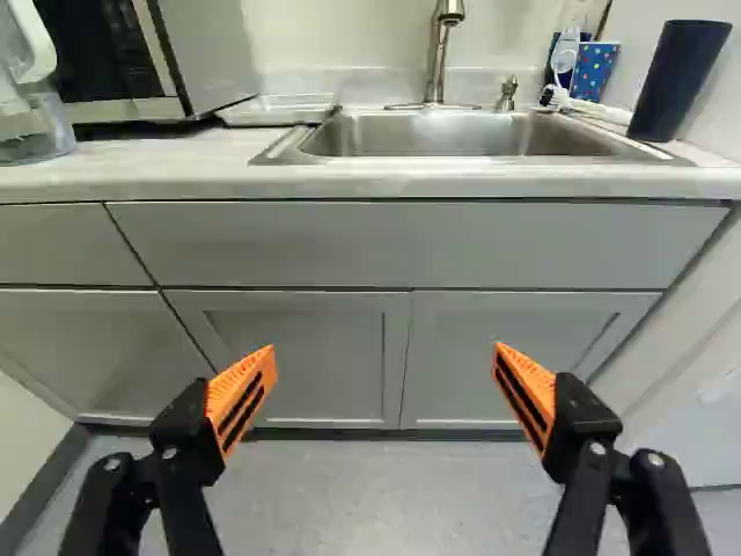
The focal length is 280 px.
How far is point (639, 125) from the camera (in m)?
0.473
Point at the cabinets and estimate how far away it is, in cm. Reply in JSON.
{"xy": [521, 243], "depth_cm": 41.7}
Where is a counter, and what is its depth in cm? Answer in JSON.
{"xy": [175, 162], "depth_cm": 39.7}
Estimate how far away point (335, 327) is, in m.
0.513
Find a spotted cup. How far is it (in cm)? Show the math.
Location: (593, 70)
Endpoints: (575, 65), (610, 74)
Apparent size = √((610 − 575)² + (74 − 65)²) = 36 px
Real size ≈ 8.2 cm
Distance = focal length × real size ÷ apparent size = 280 × 8.2 ÷ 36 = 63.8 cm
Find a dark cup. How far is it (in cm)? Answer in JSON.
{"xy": [682, 81], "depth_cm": 41.3}
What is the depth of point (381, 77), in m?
0.772
